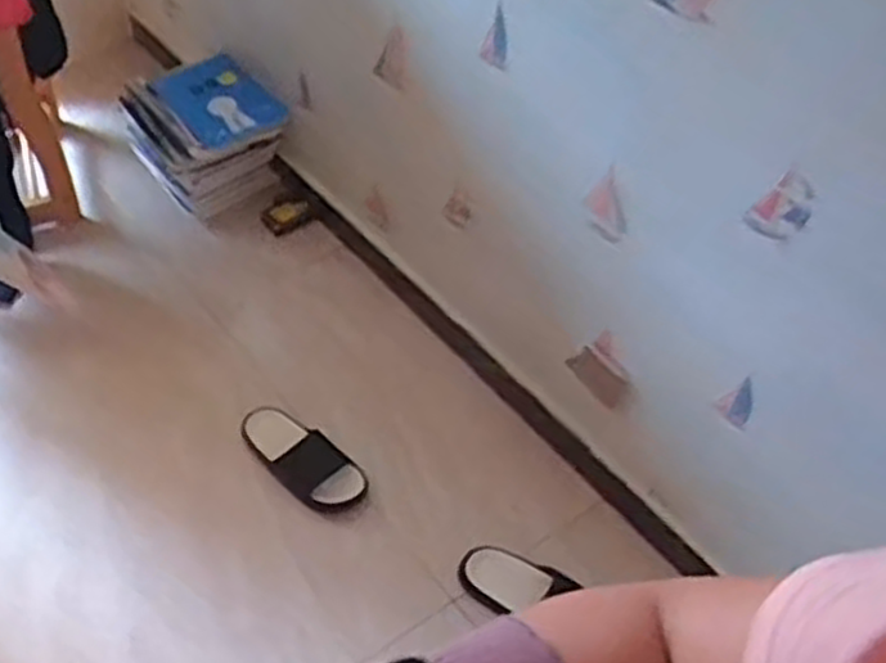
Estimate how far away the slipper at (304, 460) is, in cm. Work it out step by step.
Edge pixels: (248, 412), (355, 506)
Actual span across the view ≈ 25.9 cm
Span in the image = √((355 - 248)² + (506 - 412)²) = 142 px
Focal length ≈ 960 px
Depth = focal length · actual span / span in the image = 960 · 25.9 / 142 = 175.1 cm
